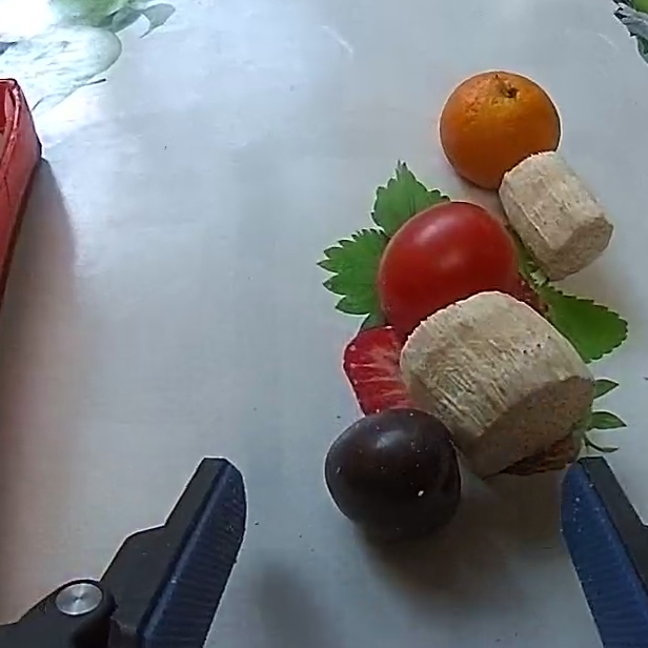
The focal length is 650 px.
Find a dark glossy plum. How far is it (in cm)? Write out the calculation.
Location: (395, 472)
Edge pixels: (327, 487), (460, 465)
Size in pixels = sqrt((460 - 327)^2 + (487 - 465)^2) = 135 px
Physical size: about 2.6 cm
Depth = focal length * physical size / size in pixels = 650 * 2.6 / 135 = 12.5 cm
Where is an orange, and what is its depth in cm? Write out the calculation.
Location: (500, 128)
Edge pixels: (446, 158), (545, 91)
Size in pixels = sqrt((545 - 446)^2 + (158 - 91)^2) = 120 px
Physical size: about 3.4 cm
Depth = focal length * physical size / size in pixels = 650 * 3.4 / 120 = 18.4 cm
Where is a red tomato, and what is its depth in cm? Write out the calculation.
Location: (447, 265)
Edge pixels: (378, 287), (508, 235)
Size in pixels = sqrt((508 - 378)^2 + (287 - 235)^2) = 140 px
Physical size: about 3.3 cm
Depth = focal length * physical size / size in pixels = 650 * 3.3 / 140 = 15.3 cm
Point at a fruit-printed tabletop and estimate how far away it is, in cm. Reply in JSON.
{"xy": [224, 34], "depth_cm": 22.3}
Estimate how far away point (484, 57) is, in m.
0.229
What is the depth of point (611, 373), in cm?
16.1
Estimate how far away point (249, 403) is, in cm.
14.7
